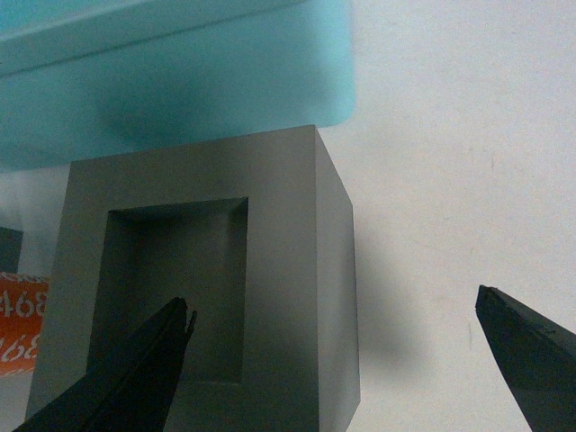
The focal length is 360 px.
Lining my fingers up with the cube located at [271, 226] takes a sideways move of 0.5 inches left.
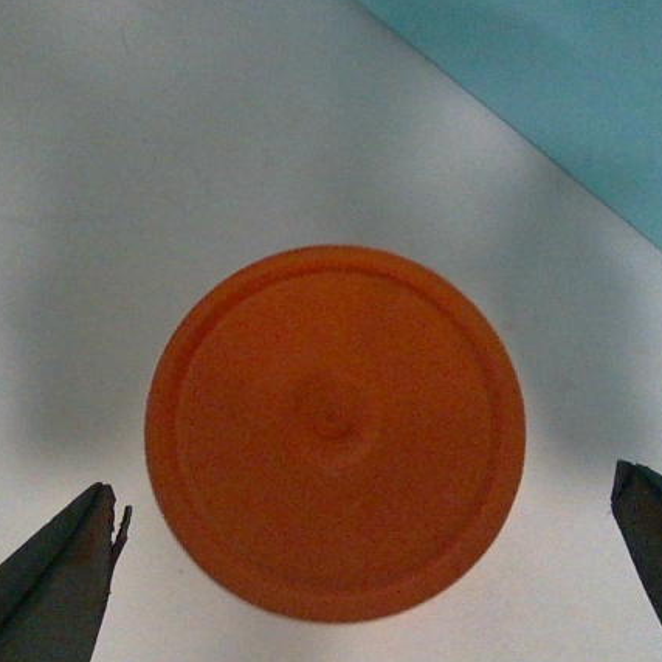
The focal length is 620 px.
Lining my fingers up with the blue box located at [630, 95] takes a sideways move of 2.5 inches right.
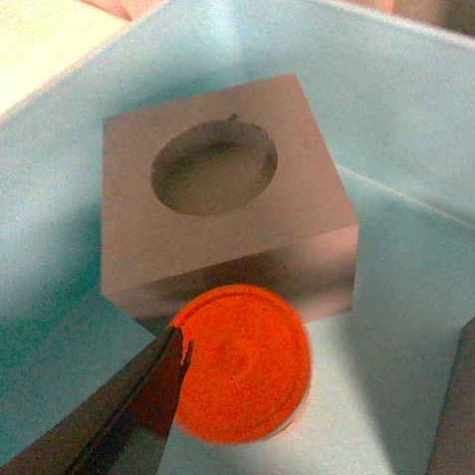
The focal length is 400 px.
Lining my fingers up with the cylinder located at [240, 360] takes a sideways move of 1.0 inches left.
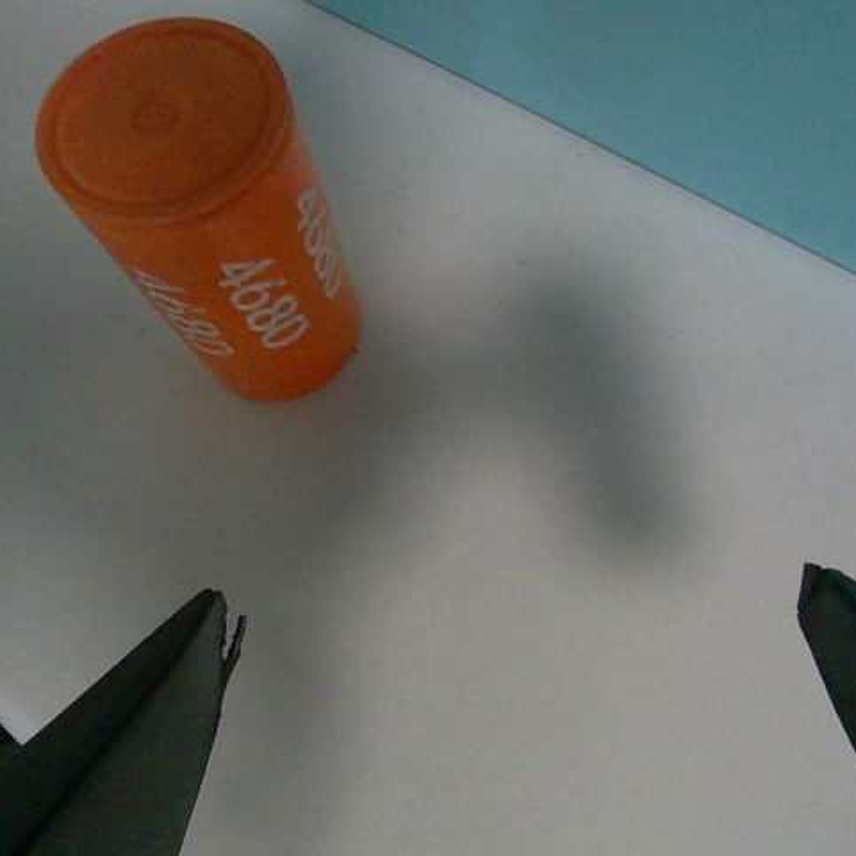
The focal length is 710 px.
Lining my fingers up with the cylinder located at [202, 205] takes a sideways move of 1.8 inches left.
